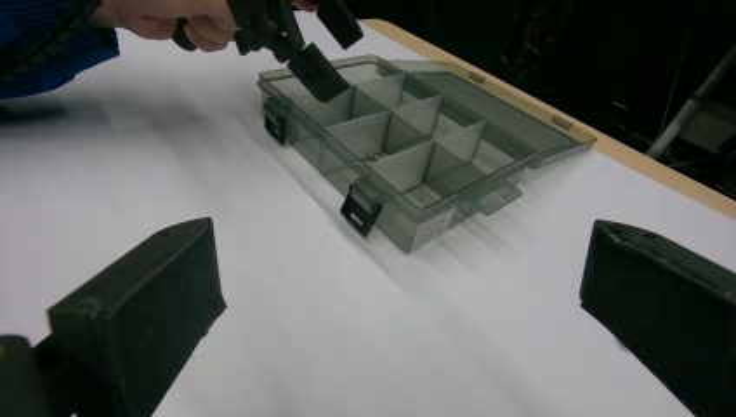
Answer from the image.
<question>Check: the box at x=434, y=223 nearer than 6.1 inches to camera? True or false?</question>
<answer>false</answer>
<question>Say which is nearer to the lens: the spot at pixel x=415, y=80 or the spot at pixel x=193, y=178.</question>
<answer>the spot at pixel x=193, y=178</answer>
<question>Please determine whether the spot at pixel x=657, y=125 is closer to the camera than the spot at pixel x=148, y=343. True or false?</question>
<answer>false</answer>
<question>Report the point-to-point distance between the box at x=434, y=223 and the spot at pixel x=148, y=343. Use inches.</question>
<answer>7.5 inches</answer>
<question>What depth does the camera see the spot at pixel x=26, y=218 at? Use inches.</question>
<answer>8.9 inches</answer>
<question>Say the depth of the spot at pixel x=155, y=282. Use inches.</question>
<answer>2.5 inches</answer>
